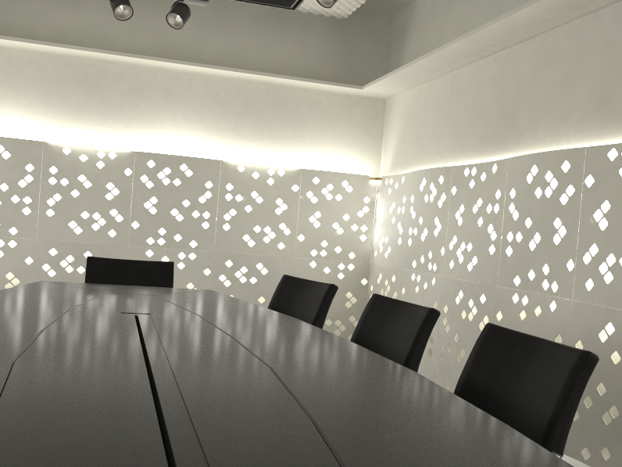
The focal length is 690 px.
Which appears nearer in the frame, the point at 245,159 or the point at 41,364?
the point at 41,364

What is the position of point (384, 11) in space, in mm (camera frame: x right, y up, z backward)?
(562, 1689, -5315)

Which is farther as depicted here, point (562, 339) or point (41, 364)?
point (562, 339)

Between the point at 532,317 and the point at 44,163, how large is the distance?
10.6 ft

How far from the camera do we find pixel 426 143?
183 inches

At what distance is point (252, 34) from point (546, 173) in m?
2.71

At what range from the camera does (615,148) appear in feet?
9.22

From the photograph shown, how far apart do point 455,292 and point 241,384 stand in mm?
2752

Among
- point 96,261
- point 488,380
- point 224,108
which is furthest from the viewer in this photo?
point 224,108

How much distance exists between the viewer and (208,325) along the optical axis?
206 cm

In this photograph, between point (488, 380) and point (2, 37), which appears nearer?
point (488, 380)

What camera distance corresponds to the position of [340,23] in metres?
5.28

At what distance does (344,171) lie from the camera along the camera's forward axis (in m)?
5.32

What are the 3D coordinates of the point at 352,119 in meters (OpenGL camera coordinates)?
(0.32, 0.87, -5.33)

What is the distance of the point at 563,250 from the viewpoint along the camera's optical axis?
3.06 meters

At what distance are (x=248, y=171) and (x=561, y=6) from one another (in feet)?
8.31

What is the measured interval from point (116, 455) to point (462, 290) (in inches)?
124

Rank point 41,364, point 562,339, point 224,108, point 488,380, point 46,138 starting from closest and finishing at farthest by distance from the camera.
point 41,364 < point 488,380 < point 562,339 < point 46,138 < point 224,108

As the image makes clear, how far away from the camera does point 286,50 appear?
5.17 metres

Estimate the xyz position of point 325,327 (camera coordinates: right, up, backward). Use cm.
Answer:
(11, -70, -515)

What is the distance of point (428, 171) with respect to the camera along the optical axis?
4360mm

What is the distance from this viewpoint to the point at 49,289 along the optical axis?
2.63 meters

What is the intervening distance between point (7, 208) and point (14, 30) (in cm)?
121
